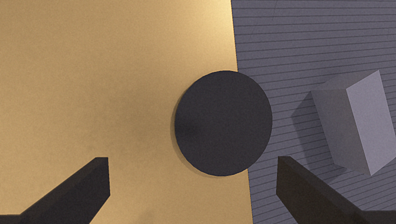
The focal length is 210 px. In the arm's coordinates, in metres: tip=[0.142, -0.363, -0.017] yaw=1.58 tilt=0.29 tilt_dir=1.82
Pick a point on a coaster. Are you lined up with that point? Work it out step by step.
Coaster: at (223, 123)
Spot straight below the gripper: (170, 146)
Offset right in the picture ≈ 0.049 m
Offset up in the picture ≈ 0.020 m
Picture right, in the arm's axes = (cos(yaw), sin(yaw)) = (cos(1.58), sin(1.58)) = (-0.009, 1.000)
Picture up, in the arm's axes = (-sin(yaw), cos(yaw)) = (-1.000, -0.009)
Move = offset right * picture right + offset up * picture up = 0.049 * (-0.009, 1.000) + 0.020 * (-1.000, -0.009) = (-0.020, 0.049) m
Target = tip + move = (0.142, -0.363) + (-0.020, 0.049) = (0.122, -0.314) m
Length of the move = sqrt((-0.020)^2 + 0.049^2) = 0.053 m
Lined up (within 0.02 m)? 0.053 >= 0.02, so no
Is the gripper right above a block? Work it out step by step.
Block: at (357, 121)
Spot straight below the gripper: (170, 146)
Offset right in the picture ≈ 0.171 m
Offset up in the picture ≈ 0.021 m
Picture right, in the arm's axes = (cos(yaw), sin(yaw)) = (cos(1.58), sin(1.58)) = (-0.009, 1.000)
Picture up, in the arm's axes = (-sin(yaw), cos(yaw)) = (-1.000, -0.009)
Move = offset right * picture right + offset up * picture up = 0.171 * (-0.009, 1.000) + 0.021 * (-1.000, -0.009) = (-0.023, 0.171) m
Target = tip + move = (0.142, -0.363) + (-0.023, 0.171) = (0.119, -0.192) m
Length of the move = sqrt((-0.023)^2 + 0.171^2) = 0.173 m
Lined up (within 0.02 m)? 0.173 >= 0.02, so no
